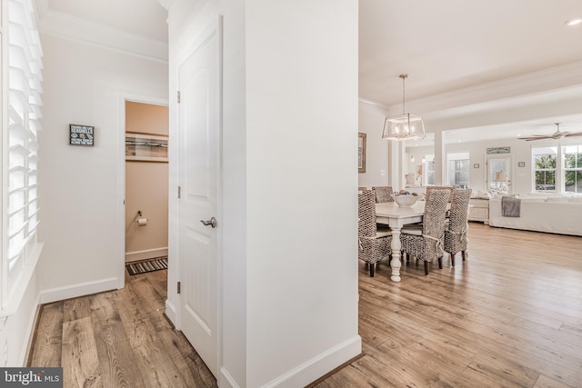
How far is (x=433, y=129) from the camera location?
23.1ft

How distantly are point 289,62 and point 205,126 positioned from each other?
27.0 inches

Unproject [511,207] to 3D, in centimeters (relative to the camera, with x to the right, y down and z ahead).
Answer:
(504, 31, 630)

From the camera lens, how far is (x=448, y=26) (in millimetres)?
3084

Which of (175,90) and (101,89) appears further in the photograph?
(101,89)

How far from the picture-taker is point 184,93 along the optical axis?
6.89ft

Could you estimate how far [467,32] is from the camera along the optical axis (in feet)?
10.5

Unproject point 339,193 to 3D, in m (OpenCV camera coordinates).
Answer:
(0.30, -0.01, 1.70)

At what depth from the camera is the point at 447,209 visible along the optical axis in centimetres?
388

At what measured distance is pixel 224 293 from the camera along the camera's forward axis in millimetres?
1508

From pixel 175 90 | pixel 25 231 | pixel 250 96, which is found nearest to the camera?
pixel 250 96

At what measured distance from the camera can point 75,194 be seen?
274 centimetres

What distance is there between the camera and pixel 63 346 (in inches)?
75.3

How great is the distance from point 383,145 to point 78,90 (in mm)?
5585

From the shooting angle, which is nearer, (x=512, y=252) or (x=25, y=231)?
(x=25, y=231)

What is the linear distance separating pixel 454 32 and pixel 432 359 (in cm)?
341

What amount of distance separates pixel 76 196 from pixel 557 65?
6.55 metres

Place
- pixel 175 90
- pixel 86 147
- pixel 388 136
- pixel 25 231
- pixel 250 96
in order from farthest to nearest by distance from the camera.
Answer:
pixel 388 136, pixel 86 147, pixel 175 90, pixel 25 231, pixel 250 96

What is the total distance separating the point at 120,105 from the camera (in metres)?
2.96

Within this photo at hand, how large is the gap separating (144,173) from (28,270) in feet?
8.49

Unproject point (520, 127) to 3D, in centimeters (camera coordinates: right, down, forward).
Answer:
(666, -193, 800)

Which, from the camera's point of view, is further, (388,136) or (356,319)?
(388,136)

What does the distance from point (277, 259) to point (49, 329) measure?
6.82 ft
